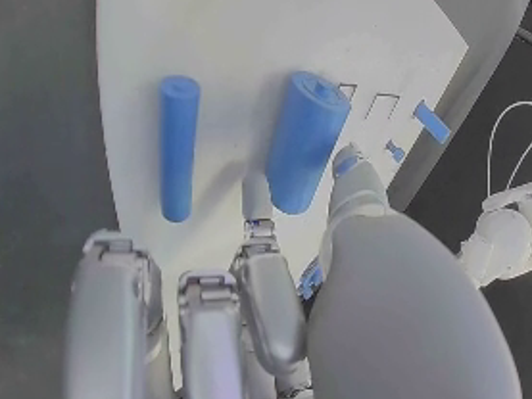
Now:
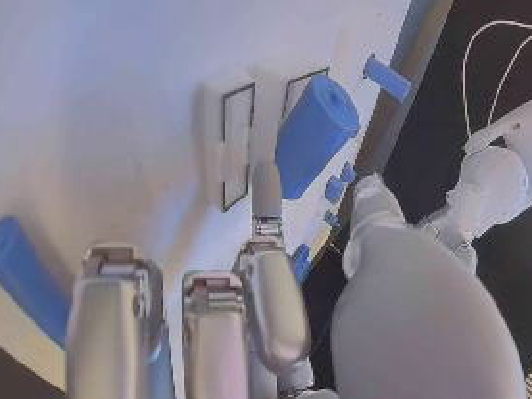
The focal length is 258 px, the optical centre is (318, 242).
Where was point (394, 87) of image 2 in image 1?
[436, 129]
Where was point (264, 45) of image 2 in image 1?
[364, 60]
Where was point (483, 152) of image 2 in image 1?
[497, 211]
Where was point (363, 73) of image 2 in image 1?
[413, 114]
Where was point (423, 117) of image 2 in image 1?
[447, 174]
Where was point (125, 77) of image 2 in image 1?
[291, 36]
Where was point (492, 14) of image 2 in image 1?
[524, 95]
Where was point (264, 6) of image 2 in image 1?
[372, 34]
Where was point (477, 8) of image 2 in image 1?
[511, 87]
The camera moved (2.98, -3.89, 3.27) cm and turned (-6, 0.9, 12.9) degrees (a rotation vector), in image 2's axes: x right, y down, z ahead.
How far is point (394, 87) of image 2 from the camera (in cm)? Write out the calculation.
In image 1: (436, 129)
Lens distortion: too large to triangulate
Depth by eye ≈ 20.3 cm
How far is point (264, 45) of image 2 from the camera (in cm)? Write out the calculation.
In image 1: (364, 60)
Lens distortion: too large to triangulate
Depth by eye ≈ 10.8 cm
